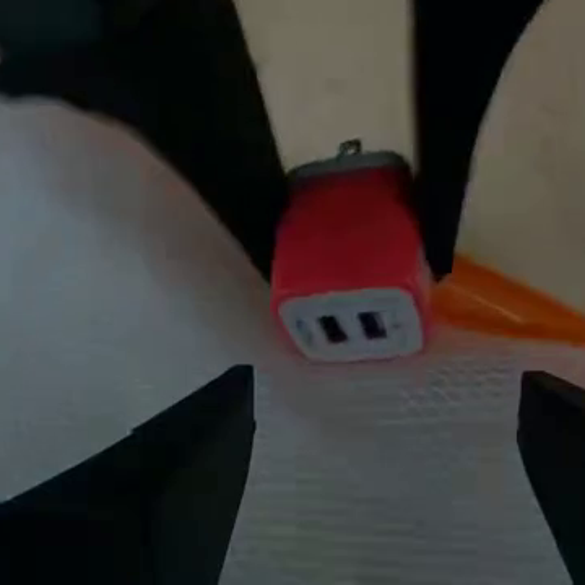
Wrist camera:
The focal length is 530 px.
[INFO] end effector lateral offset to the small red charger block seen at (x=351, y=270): 5mm to the left
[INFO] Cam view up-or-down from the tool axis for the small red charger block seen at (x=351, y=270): up
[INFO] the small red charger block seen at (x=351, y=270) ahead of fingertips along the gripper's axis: 9mm
